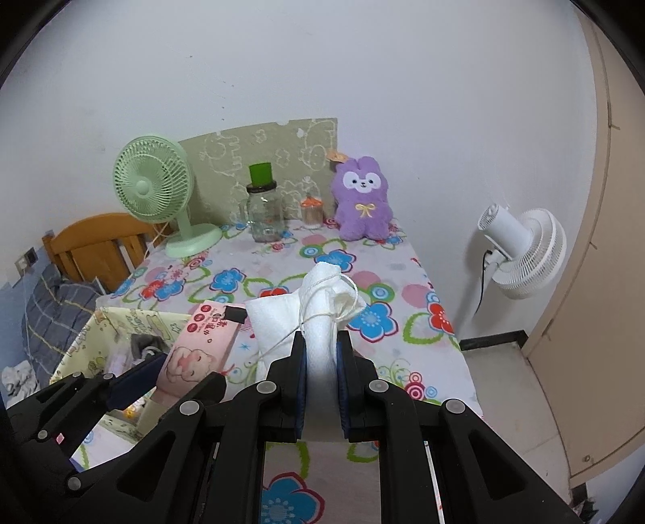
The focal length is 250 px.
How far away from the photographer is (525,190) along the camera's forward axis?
1.954ft

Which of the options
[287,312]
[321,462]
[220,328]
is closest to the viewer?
[287,312]

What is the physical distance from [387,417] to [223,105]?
720mm

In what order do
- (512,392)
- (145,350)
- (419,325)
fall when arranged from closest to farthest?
(145,350)
(419,325)
(512,392)

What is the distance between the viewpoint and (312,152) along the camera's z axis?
59.4cm

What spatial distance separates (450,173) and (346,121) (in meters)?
0.330

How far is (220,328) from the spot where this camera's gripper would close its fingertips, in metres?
0.074

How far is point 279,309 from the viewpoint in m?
0.133

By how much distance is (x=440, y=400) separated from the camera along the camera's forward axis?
0.245m

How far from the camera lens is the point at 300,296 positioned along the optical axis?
0.428 feet

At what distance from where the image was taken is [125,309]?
258 millimetres

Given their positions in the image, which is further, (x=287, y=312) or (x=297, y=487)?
(x=297, y=487)

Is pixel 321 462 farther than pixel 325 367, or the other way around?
pixel 321 462

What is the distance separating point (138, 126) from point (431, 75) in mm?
858

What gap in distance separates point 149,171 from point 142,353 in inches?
14.92

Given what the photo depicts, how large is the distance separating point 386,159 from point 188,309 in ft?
1.940

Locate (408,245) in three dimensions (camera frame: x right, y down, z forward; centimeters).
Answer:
(20.3, -7.1, 54.3)

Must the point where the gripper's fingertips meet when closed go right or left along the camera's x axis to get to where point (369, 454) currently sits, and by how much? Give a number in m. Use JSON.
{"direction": "right", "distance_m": 0.050}

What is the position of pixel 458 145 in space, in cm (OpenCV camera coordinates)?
(38.9, -37.0, 55.2)

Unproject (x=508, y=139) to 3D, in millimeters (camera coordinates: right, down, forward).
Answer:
(579, -421, 511)

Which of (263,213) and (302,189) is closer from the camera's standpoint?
(263,213)

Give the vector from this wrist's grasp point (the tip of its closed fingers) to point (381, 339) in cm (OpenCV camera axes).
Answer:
(8.4, 5.2, 20.3)

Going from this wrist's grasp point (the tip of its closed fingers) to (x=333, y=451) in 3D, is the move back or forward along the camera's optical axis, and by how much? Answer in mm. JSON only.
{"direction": "forward", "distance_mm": 81}

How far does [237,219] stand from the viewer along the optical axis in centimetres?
70.4

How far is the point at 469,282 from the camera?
2.698 feet

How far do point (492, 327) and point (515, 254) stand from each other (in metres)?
0.637

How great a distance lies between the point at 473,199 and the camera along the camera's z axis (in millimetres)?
641
